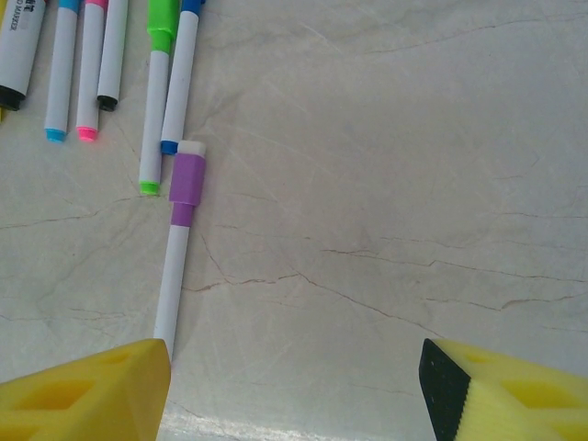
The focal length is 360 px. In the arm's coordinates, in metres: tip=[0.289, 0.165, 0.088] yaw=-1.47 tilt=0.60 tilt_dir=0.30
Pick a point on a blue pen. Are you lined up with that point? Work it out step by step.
Blue pen: at (172, 133)
Spot straight below the gripper: (316, 317)
Offset right in the image ≈ -0.069 m
Offset up in the image ≈ 0.090 m
Image right, in the arm's axes = (cos(yaw), sin(yaw)) = (cos(-1.47), sin(-1.47)) = (0.101, -0.995)
Image up, in the arm's axes = (-sin(yaw), cos(yaw)) = (0.995, 0.101)
Move = offset right × image right + offset up × image up = -0.069 × (0.101, -0.995) + 0.090 × (0.995, 0.101) = (0.083, 0.078) m
Goal = tip + move = (0.289, 0.165) + (0.083, 0.078) = (0.372, 0.243) m
Distance to move = √(0.083² + 0.078²) = 0.114 m
Lined up (within 0.02 m)? 0.114 ≥ 0.02, so no
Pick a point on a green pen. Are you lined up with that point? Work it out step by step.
Green pen: at (156, 107)
Spot straight below the gripper: (316, 317)
Offset right in the image ≈ -0.079 m
Offset up in the image ≈ 0.104 m
Image right, in the arm's axes = (cos(yaw), sin(yaw)) = (cos(-1.47), sin(-1.47)) = (0.101, -0.995)
Image up, in the arm's axes = (-sin(yaw), cos(yaw)) = (0.995, 0.101)
Move = offset right × image right + offset up × image up = -0.079 × (0.101, -0.995) + 0.104 × (0.995, 0.101) = (0.096, 0.089) m
Goal = tip + move = (0.289, 0.165) + (0.096, 0.089) = (0.385, 0.254) m
Distance to move = √(0.096² + 0.089²) = 0.131 m
Lined up (within 0.02 m)? 0.131 ≥ 0.02, so no
